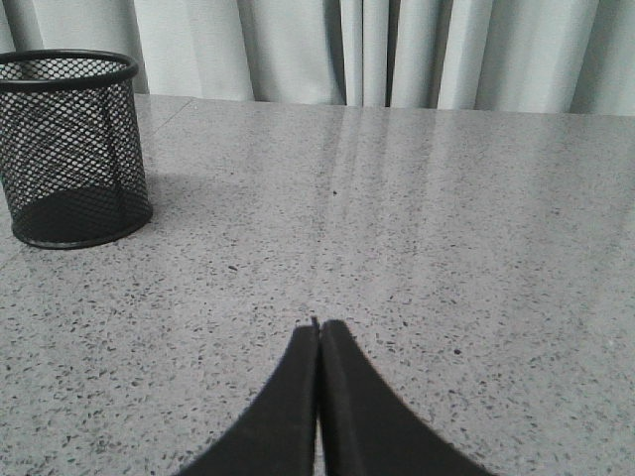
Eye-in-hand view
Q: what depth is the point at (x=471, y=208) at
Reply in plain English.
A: The image puts the point at (x=471, y=208) at a depth of 13.7 inches.
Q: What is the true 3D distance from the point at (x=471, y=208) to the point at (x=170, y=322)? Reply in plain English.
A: The straight-line distance between the point at (x=471, y=208) and the point at (x=170, y=322) is 8.7 inches.
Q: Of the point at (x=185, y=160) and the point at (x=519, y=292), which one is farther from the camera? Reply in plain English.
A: Of the point at (x=519, y=292) and the point at (x=185, y=160), the more distant from the viewpoint is the point at (x=185, y=160).
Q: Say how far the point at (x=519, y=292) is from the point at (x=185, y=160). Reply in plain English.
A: In the real scene, the point at (x=519, y=292) and the point at (x=185, y=160) are separated by 11.3 inches, point to point.
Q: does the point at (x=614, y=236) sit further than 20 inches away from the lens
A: No
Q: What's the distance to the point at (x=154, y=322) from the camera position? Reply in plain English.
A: The distance from the camera to the point at (x=154, y=322) comes out to 9.0 inches.
